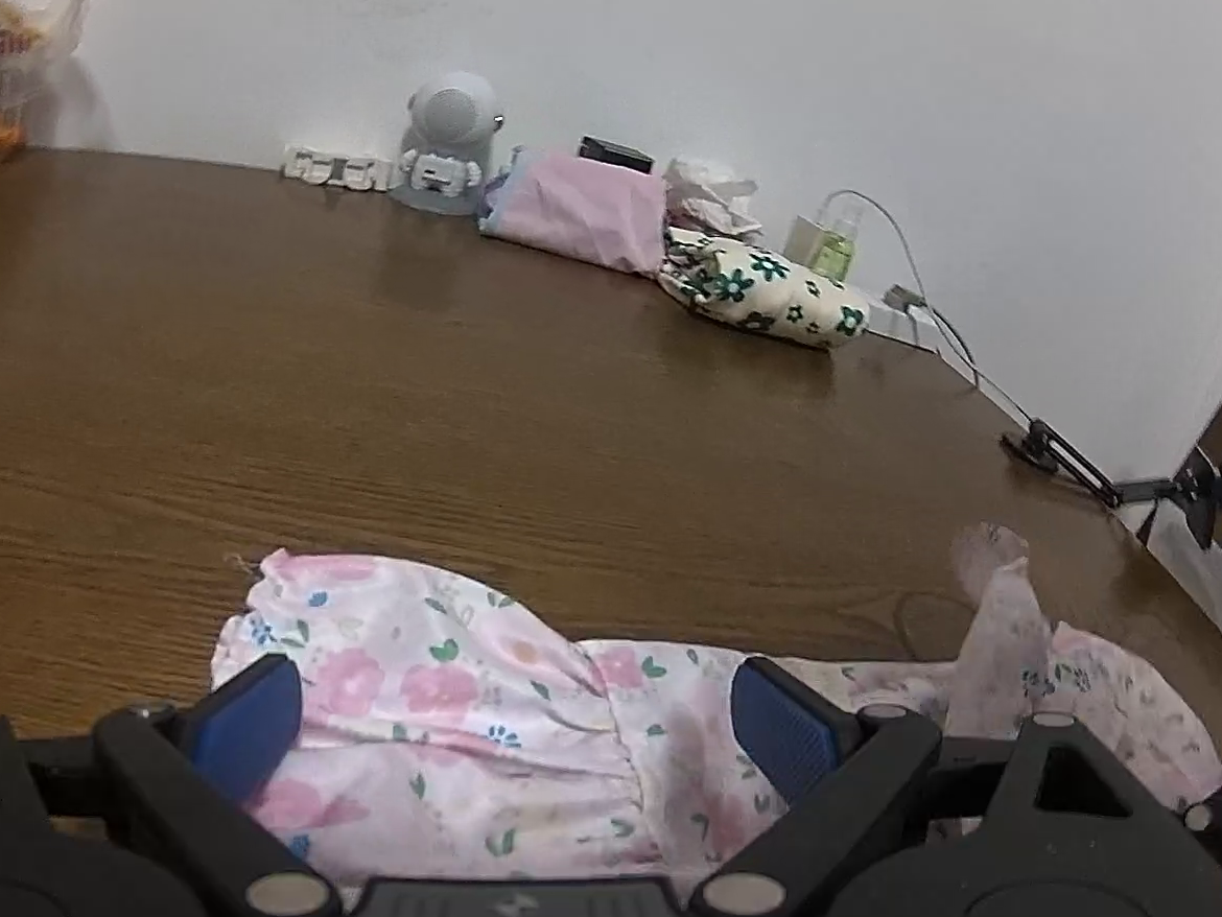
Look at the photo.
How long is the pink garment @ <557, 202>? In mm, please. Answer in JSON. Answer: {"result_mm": 146}
